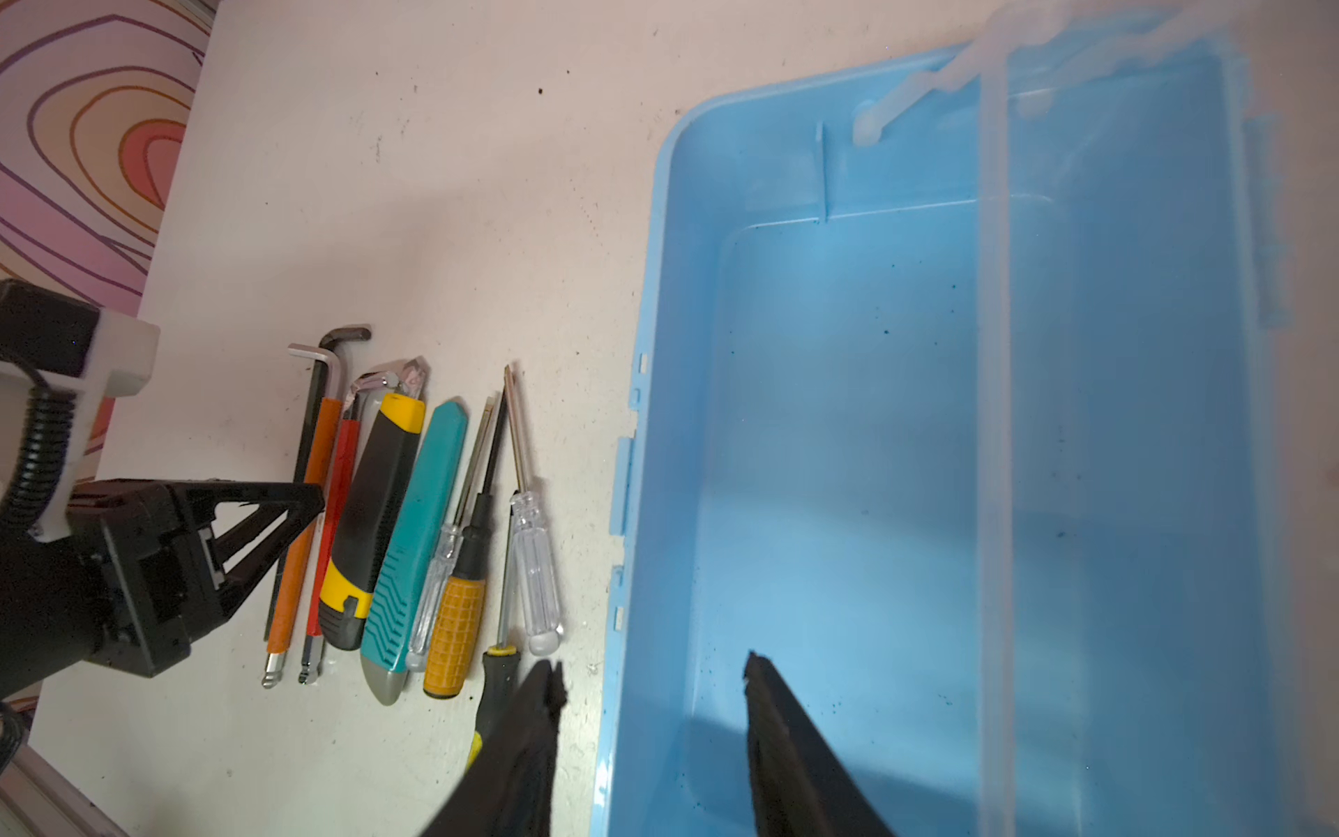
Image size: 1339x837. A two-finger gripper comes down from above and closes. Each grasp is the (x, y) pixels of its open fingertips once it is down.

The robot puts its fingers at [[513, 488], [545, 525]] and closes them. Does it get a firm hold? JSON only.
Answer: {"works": false, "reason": "finger_hits_object"}

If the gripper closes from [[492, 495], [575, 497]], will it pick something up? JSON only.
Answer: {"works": false, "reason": "blocked"}

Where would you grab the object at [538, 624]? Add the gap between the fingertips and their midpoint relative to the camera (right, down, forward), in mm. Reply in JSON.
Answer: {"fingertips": [[508, 515], [550, 499]], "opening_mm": 27, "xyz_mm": [-61, 46, 251]}

